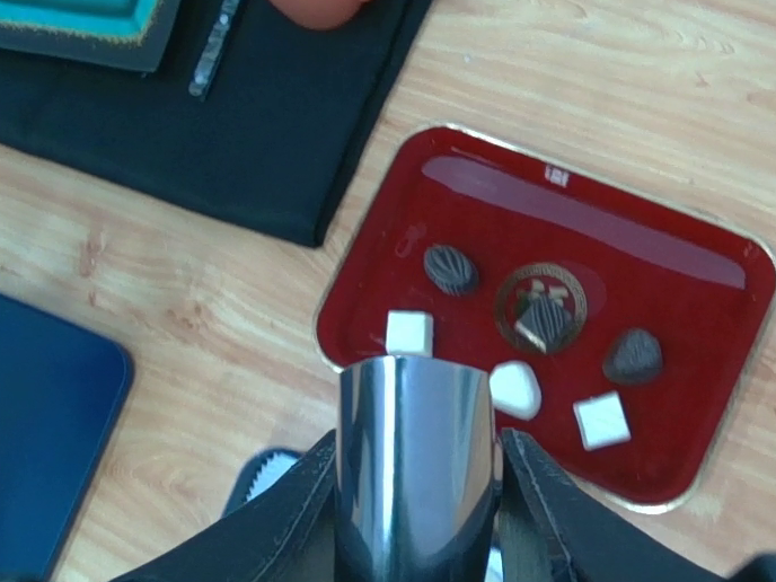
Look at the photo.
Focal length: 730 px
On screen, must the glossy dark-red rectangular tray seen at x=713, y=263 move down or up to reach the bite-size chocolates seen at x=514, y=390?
Down.
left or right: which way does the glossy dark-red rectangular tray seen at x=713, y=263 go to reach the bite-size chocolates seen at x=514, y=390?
Left.
